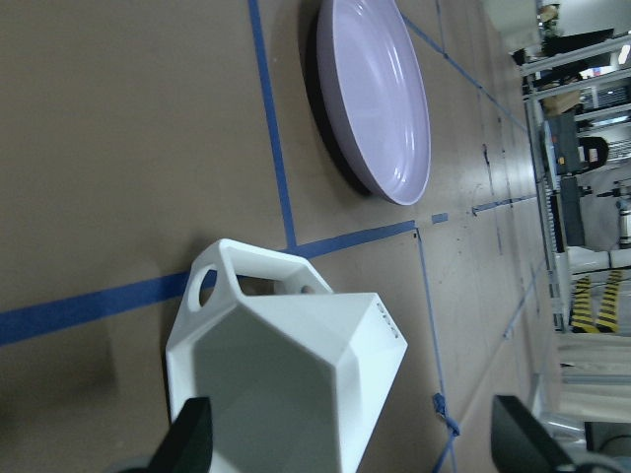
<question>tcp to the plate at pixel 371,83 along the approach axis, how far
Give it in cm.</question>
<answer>26.1 centimeters in the pointing direction.</answer>
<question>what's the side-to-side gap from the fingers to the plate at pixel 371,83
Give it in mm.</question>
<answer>Roughly 34 millimeters right for the plate at pixel 371,83.</answer>
